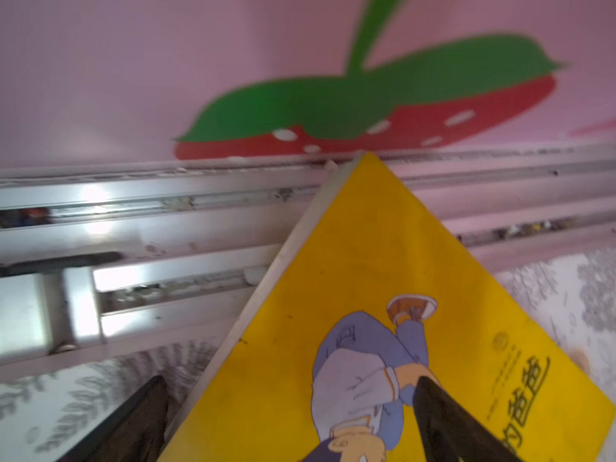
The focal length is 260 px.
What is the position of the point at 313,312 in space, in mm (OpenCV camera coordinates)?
(2, 28, 93)

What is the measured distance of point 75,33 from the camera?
0.053 metres

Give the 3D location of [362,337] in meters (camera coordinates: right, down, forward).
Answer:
(0.020, 0.039, 0.100)

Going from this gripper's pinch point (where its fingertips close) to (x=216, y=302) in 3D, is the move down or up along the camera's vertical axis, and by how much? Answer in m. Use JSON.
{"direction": "up", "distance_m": 0.025}

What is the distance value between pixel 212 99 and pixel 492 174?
0.205 meters

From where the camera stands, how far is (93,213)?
12.3cm

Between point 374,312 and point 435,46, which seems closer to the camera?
point 435,46

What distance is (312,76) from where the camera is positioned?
7.7 centimetres

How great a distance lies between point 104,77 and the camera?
0.066 meters

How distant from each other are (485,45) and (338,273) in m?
0.077

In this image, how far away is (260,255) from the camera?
0.122 meters

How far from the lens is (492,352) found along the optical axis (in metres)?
0.125

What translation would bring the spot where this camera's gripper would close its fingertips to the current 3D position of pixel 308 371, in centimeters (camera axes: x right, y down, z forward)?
(0.7, -0.7, 0.0)

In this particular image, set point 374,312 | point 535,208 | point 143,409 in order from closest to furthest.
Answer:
point 143,409, point 374,312, point 535,208

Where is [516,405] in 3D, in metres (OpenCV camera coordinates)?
(0.103, 0.081, 0.131)

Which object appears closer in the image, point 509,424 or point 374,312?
point 374,312

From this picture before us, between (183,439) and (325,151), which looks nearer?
(183,439)

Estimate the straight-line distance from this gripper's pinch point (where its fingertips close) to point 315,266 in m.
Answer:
0.044

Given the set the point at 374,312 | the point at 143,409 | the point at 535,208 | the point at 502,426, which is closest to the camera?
the point at 143,409

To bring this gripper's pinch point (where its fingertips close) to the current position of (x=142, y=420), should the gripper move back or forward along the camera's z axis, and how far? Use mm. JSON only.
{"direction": "back", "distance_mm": 20}

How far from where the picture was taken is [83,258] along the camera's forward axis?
3.86 inches

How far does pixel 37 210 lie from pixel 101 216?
26 mm

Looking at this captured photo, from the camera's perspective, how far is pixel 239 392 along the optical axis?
0.274 ft

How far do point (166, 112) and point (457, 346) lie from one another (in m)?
0.145

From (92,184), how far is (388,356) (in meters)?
0.153

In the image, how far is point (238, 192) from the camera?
143 millimetres

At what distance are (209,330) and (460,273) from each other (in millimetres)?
111
